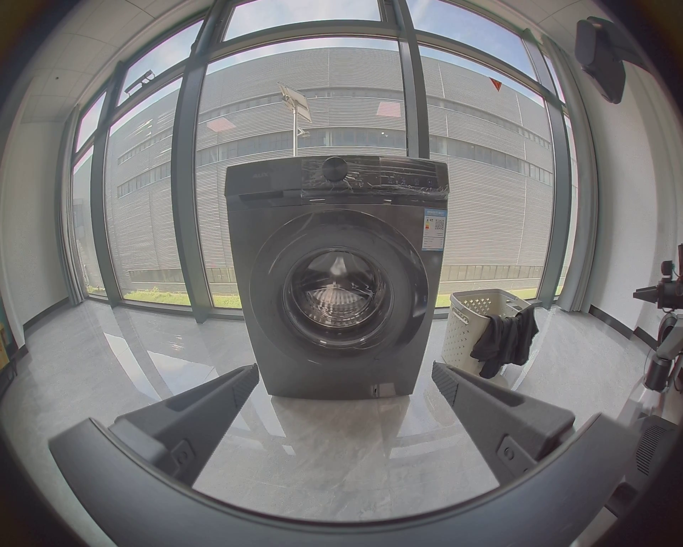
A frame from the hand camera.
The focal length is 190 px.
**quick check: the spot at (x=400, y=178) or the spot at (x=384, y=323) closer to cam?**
spot at (x=400, y=178)

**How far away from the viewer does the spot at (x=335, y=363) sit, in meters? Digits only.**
0.563

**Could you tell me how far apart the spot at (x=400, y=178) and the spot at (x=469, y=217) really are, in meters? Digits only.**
0.948

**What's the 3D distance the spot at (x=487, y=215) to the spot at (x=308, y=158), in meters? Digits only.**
1.242

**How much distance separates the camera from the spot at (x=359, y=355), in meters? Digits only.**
0.555

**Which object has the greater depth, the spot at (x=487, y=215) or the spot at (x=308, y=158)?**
spot at (x=487, y=215)

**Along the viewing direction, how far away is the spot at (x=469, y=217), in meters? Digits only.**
1.027

